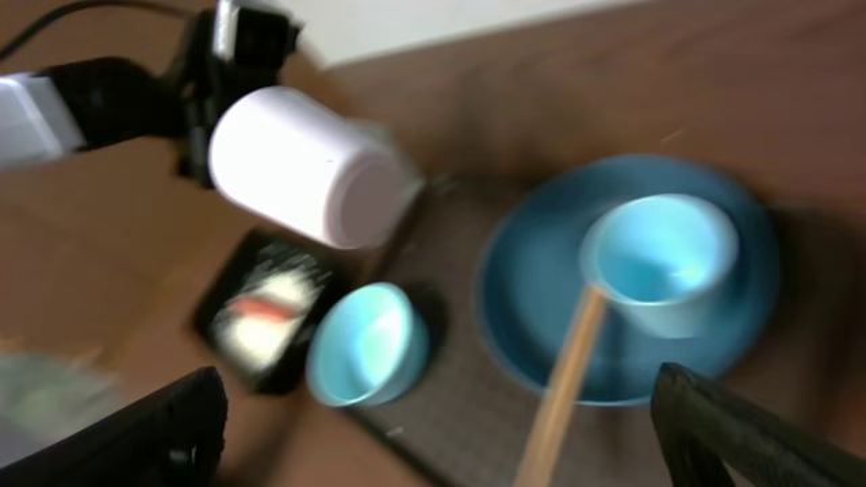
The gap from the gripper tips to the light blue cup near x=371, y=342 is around 38 centimeters.
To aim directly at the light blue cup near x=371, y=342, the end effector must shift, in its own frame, down.
